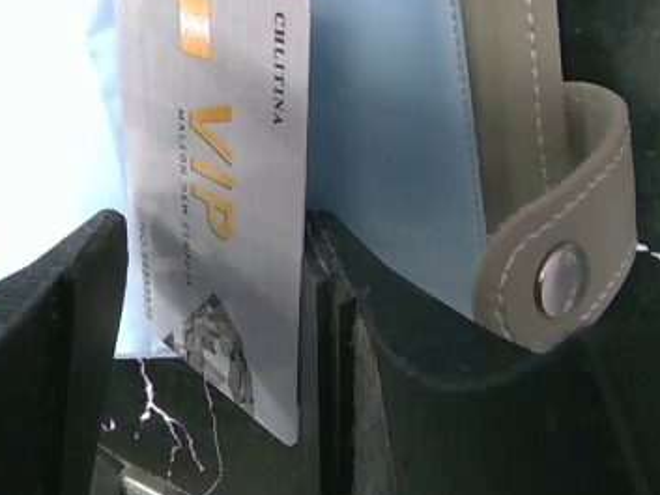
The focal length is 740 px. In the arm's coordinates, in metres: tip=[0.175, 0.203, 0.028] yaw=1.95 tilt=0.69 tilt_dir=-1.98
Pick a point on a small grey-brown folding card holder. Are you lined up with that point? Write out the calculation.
Small grey-brown folding card holder: pixel (477, 169)
Spot straight below the gripper: (208, 222)
Offset right in the image ≈ 0.051 m
Offset up in the image ≈ 0.025 m
Image right, in the arm's axes = (cos(yaw), sin(yaw)) = (cos(1.95), sin(1.95)) = (-0.370, 0.929)
Image up, in the arm's axes = (-sin(yaw), cos(yaw)) = (-0.929, -0.370)
Move = offset right * image right + offset up * image up = 0.051 * (-0.370, 0.929) + 0.025 * (-0.929, -0.370) = (-0.042, 0.038) m
New position = tip + move = (0.175, 0.203) + (-0.042, 0.038) = (0.133, 0.241) m
Length of the move = sqrt((-0.042)^2 + 0.038^2) = 0.057 m
Lined up (within 0.02 m)? 0.057 >= 0.02, so no
